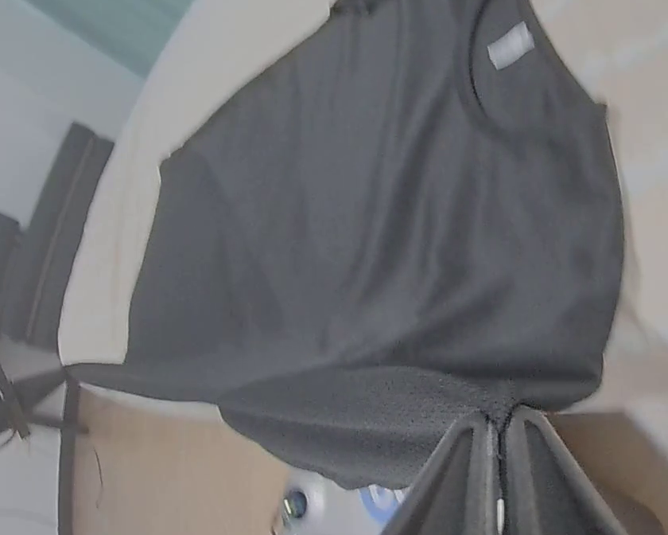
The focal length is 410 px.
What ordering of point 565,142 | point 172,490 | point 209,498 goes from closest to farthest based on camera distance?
point 565,142
point 209,498
point 172,490

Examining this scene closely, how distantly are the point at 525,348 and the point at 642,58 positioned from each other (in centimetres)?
17.3

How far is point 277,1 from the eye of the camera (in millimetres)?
628

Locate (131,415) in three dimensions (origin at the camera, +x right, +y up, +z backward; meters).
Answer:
(-0.843, -0.595, -1.695)

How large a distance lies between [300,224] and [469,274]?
0.561ft

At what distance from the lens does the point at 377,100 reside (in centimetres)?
31.9

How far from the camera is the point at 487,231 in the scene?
8.13 inches

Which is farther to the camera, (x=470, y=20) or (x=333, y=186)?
(x=333, y=186)

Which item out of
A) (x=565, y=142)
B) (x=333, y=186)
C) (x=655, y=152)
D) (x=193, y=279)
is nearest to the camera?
(x=655, y=152)

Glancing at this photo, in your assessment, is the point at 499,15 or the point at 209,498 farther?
the point at 209,498

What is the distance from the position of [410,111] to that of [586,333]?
0.647 feet

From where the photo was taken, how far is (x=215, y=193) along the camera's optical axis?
19.56 inches

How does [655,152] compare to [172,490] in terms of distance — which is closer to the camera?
[655,152]

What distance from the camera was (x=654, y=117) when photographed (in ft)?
0.500

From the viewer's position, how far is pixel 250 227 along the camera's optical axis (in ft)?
1.323

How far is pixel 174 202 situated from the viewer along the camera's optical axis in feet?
1.970

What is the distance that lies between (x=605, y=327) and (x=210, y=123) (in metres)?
0.586

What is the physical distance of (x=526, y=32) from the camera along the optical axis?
9.01 inches

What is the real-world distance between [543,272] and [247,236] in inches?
11.34

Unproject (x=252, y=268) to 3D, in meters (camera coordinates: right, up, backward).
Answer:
(-0.071, -0.002, -0.377)

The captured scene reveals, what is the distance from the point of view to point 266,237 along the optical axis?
373 mm

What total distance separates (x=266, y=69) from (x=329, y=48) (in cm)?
13.5

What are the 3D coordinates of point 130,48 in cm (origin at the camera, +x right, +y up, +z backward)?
(-134.6, 125.4, -238.1)
